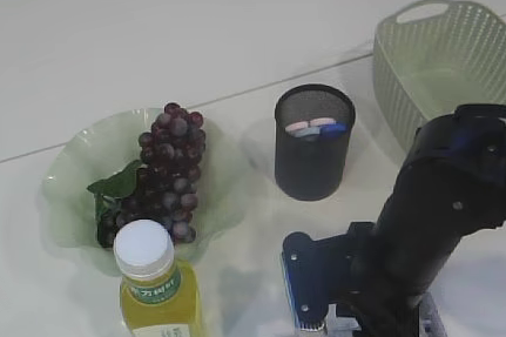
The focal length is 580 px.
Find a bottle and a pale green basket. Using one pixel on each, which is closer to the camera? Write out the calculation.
Bottle: at (159, 296), depth ~ 42.9 cm
Pale green basket: at (446, 59), depth ~ 74.8 cm
Depths: 42.9 < 74.8
Closer to the camera: bottle
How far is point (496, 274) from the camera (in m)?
0.604
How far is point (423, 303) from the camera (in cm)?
58.2
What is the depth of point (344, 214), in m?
0.650
